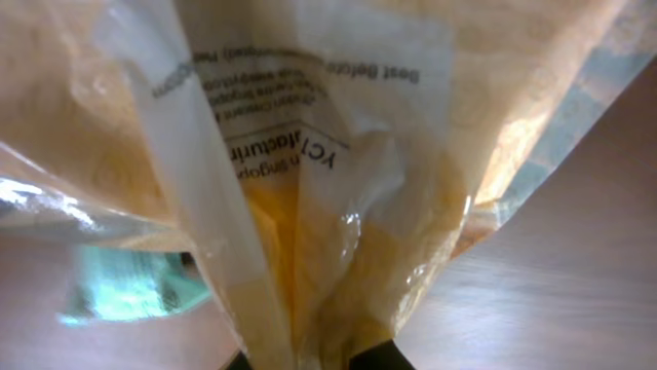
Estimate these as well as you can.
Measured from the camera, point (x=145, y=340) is 23.4 centimeters away.
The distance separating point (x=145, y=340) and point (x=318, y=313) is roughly 21.8 centimeters.
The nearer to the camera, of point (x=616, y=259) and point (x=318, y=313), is point (x=318, y=313).
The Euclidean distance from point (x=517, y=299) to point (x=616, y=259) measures 7.3 centimeters.
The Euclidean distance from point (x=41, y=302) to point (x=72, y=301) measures 2.0 centimeters.
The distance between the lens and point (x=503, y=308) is 24.0 centimeters.
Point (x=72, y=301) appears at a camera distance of 22.2 centimeters.
